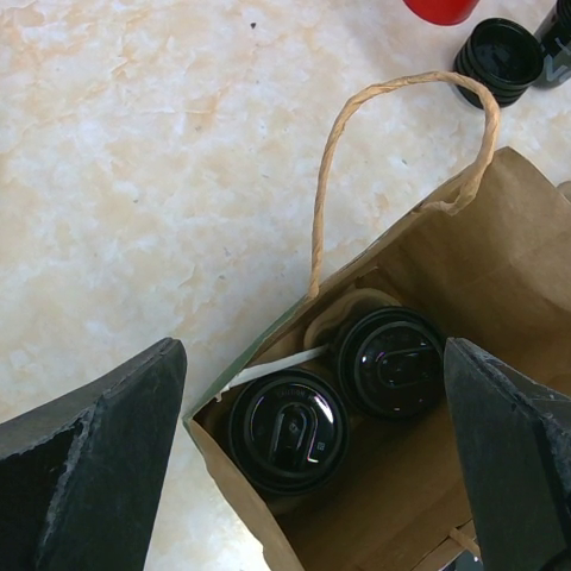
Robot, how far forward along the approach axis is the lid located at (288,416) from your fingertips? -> About 3.1 in
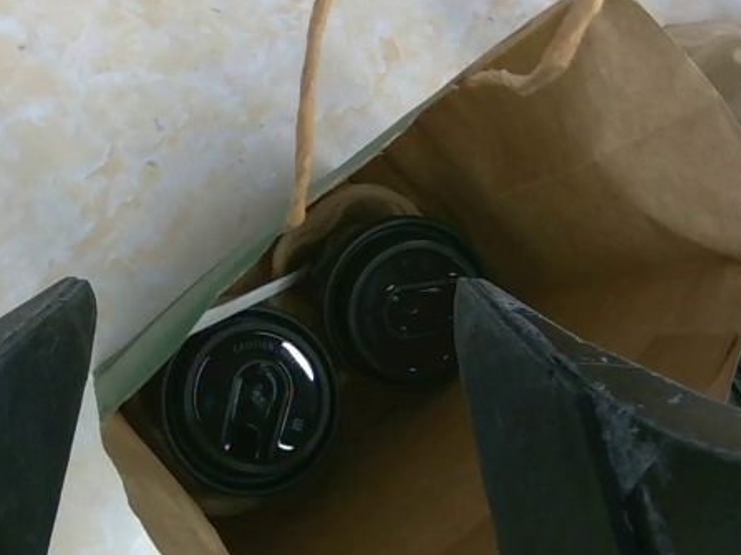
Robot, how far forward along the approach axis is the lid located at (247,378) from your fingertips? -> About 2.9 in
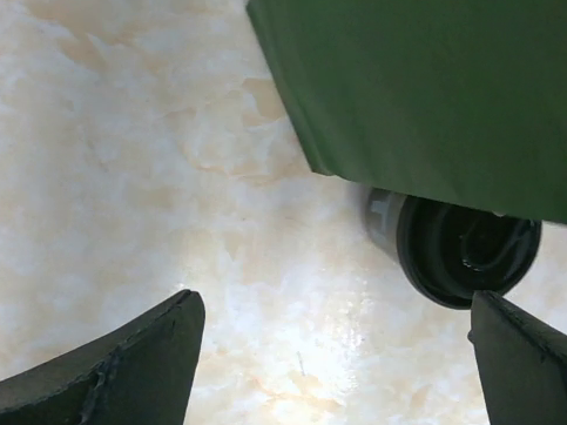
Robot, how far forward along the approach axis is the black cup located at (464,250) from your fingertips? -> About 3.6 in
